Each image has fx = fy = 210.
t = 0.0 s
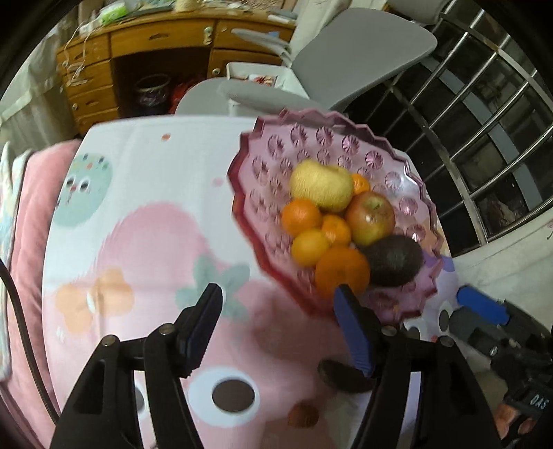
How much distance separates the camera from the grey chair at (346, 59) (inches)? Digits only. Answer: 16.1
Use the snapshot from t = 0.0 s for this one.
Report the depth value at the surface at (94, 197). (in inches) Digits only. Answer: 7.4
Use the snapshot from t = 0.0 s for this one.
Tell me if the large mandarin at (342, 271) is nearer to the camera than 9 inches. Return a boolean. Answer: true
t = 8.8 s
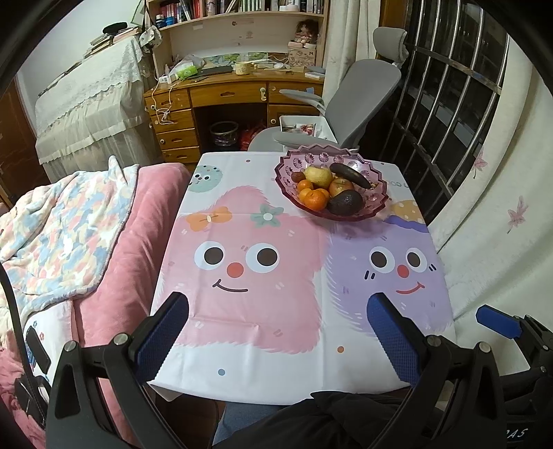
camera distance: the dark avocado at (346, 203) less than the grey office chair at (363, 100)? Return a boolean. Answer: true
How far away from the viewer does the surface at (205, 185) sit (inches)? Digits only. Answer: 21.6
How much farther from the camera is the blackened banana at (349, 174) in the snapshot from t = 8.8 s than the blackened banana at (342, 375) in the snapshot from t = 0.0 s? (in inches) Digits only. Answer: 11.6
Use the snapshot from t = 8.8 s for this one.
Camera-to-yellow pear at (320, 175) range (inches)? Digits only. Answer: 19.2
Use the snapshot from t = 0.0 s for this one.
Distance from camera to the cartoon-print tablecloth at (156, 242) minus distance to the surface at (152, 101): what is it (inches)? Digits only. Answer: -28.8
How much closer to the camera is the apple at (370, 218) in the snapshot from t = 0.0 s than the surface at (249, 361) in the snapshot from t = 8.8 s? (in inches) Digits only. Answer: 4.1
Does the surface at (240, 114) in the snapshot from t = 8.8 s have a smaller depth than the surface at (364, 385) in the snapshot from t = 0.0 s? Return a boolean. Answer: false
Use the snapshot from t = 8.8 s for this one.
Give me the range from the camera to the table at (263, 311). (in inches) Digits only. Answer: 14.6
